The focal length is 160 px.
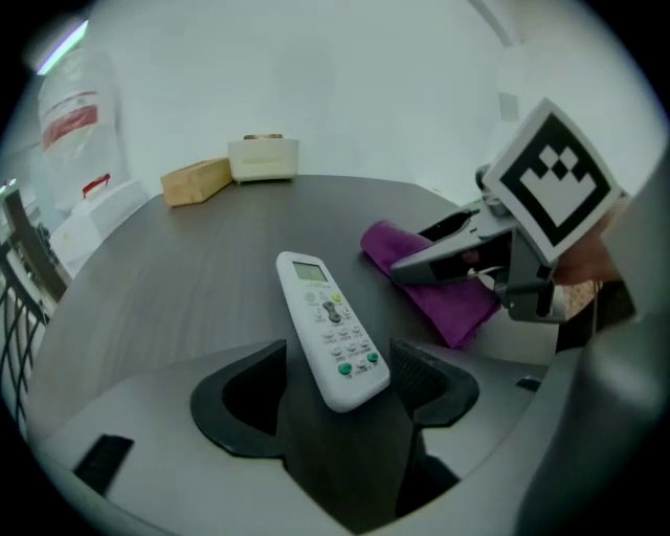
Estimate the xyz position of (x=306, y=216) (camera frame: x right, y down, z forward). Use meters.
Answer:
(-0.056, -0.087, 0.271)

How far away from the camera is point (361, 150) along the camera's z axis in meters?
0.558

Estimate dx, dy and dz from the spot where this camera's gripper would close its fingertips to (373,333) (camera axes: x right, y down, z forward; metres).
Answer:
(0.021, 0.003, 0.013)

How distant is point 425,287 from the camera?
138 mm

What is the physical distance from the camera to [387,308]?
14.3 cm

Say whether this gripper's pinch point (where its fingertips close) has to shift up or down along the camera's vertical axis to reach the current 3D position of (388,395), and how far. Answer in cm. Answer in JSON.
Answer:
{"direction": "down", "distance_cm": 3.6}

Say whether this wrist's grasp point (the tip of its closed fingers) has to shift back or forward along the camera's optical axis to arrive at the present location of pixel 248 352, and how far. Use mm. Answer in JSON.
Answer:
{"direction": "back", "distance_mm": 46}

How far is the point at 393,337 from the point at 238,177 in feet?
1.748

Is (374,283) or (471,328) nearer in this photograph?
(471,328)

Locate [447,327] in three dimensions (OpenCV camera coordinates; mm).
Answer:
(93, 53, 114)

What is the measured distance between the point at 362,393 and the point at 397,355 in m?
0.029

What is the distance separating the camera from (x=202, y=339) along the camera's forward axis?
9.7 centimetres

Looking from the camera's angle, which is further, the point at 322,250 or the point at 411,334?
the point at 322,250

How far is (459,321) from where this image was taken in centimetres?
10.8

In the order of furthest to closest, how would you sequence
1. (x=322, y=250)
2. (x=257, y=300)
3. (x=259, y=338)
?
(x=322, y=250), (x=257, y=300), (x=259, y=338)

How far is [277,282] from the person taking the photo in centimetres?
15.3

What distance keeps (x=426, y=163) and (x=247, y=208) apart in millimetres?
844

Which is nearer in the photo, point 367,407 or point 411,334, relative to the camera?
point 367,407

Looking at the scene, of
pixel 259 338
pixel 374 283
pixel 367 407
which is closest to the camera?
pixel 367 407

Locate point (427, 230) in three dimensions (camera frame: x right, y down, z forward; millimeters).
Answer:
(105, -40, 168)

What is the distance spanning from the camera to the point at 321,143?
0.503m

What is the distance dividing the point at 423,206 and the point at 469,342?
0.407 metres

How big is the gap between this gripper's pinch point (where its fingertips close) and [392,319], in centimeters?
4.7

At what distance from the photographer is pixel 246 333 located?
109 mm

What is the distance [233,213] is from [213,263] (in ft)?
0.489

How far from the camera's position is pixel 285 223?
0.244 metres

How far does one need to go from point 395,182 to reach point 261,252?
680 millimetres
